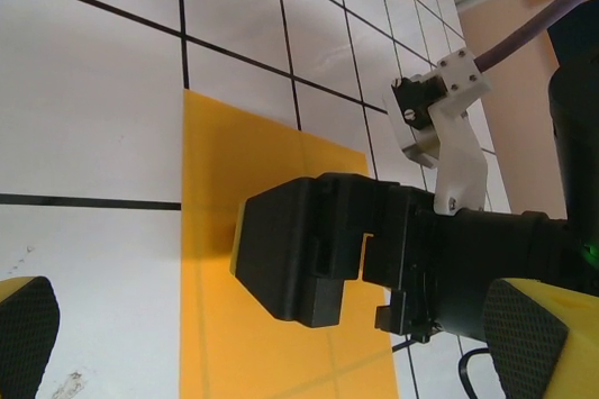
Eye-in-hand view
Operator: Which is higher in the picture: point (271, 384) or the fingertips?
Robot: The fingertips
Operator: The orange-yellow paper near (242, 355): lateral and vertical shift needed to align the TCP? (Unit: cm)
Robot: Left 1.3cm, down 12.7cm
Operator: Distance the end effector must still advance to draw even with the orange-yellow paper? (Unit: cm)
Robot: 8.3cm
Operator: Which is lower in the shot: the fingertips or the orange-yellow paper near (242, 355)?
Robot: The orange-yellow paper near (242, 355)
